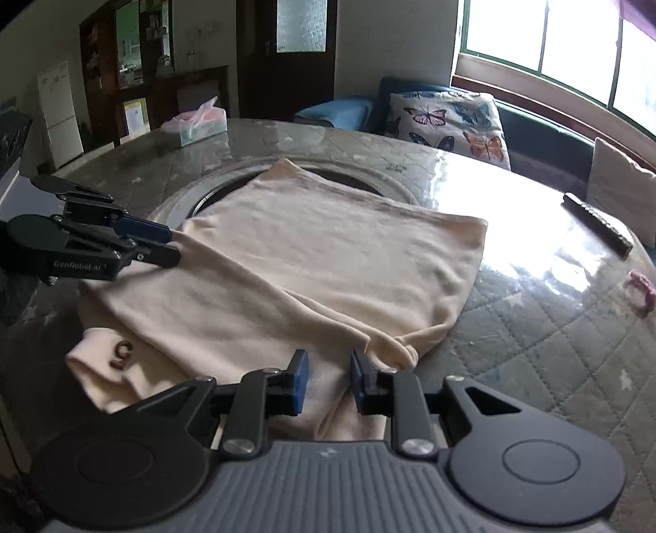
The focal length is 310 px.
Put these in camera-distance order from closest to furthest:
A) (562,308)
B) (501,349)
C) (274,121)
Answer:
1. (501,349)
2. (562,308)
3. (274,121)

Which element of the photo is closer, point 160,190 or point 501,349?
point 501,349

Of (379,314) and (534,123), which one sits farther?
(534,123)

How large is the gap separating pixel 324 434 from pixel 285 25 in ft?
9.201

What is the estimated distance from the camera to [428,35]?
4.294ft

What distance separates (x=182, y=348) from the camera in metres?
0.172

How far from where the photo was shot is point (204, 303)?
0.204m

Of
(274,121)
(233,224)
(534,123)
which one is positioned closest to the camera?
(233,224)

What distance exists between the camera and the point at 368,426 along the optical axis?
0.139 m

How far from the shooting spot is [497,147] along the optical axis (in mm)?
1248

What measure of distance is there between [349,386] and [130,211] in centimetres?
35.3

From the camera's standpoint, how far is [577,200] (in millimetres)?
399

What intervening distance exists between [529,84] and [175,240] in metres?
2.555

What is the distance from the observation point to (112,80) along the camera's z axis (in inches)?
101.82

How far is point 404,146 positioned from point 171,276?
47.0 centimetres

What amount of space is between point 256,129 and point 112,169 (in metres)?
0.316

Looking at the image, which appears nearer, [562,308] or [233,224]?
[562,308]

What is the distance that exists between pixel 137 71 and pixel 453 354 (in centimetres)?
355.7

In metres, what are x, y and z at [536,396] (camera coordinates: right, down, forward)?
(0.145, 0.078, 0.166)

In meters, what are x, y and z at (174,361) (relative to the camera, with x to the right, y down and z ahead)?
(-0.094, 0.047, 0.166)

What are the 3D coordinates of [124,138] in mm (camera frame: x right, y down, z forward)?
(-2684, -1920, 3017)

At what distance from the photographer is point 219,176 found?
1.319 ft

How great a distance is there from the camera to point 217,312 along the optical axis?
19.9 centimetres
